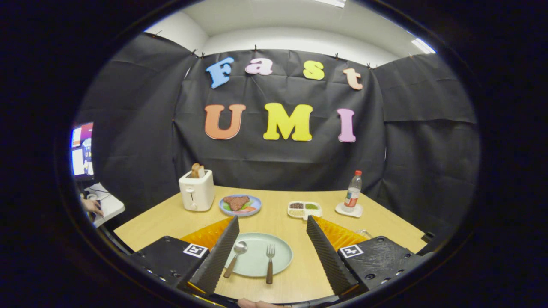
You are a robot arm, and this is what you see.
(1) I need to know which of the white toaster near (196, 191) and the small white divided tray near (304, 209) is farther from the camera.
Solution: The small white divided tray
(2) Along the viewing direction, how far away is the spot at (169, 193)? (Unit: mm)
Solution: 770 mm
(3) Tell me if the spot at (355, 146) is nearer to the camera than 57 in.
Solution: Yes
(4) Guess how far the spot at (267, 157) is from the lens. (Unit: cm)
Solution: 101 cm
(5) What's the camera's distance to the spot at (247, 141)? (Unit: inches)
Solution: 39 in
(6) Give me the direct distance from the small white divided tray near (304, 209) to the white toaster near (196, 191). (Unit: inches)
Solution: 19 in
